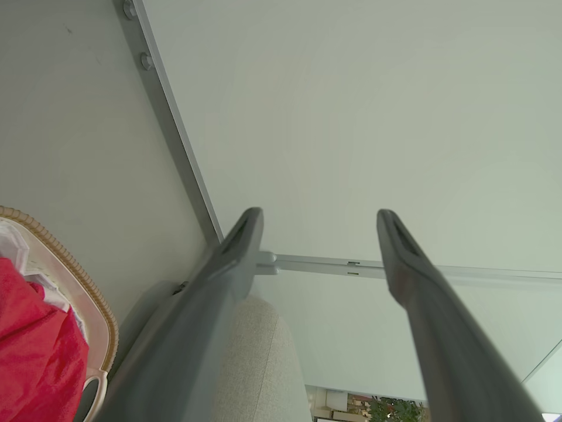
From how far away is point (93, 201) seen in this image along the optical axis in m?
0.564

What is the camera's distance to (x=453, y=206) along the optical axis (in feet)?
2.102

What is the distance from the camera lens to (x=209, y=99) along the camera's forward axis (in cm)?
62.3

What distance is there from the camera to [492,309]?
0.832 meters

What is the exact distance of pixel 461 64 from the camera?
45.5 centimetres

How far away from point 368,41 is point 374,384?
148.8 centimetres

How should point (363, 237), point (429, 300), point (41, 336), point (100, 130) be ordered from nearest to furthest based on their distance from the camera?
point (429, 300) < point (41, 336) < point (100, 130) < point (363, 237)

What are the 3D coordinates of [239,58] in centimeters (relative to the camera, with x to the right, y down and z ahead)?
(-7.9, -29.6, 55.1)

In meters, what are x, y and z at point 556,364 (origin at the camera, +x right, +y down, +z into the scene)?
(1.032, 0.583, 0.947)

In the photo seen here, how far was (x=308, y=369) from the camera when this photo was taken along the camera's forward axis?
140.8cm

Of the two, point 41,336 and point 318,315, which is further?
point 318,315

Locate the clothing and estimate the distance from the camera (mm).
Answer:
(12, 358), 316 mm

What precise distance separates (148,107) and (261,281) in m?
0.631

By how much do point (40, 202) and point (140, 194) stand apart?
8.37 inches

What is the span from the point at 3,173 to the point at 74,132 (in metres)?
0.130

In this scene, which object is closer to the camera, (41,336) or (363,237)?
(41,336)

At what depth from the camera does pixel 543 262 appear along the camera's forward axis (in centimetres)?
68.0

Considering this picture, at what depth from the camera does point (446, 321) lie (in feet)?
0.198
